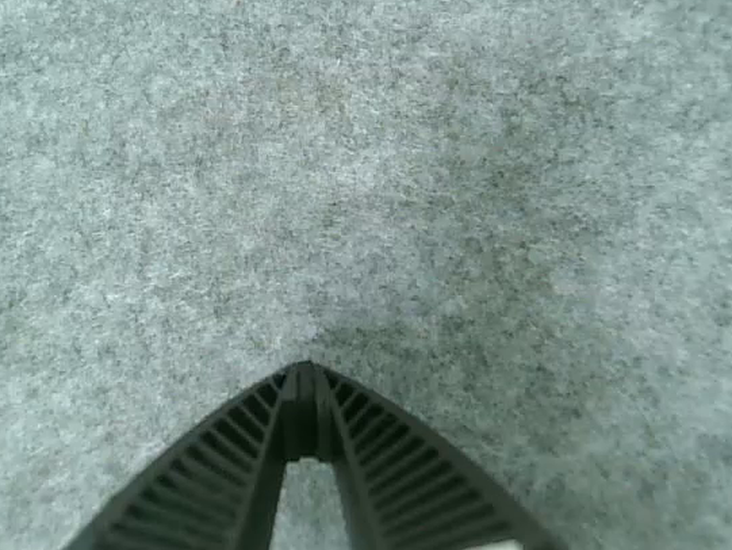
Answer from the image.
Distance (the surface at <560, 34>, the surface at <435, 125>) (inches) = 1.8
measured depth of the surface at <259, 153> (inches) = 6.7
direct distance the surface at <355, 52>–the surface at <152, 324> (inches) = 3.8
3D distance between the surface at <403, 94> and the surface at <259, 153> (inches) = 1.7
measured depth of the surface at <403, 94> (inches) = 6.8
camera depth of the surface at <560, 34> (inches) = 7.0
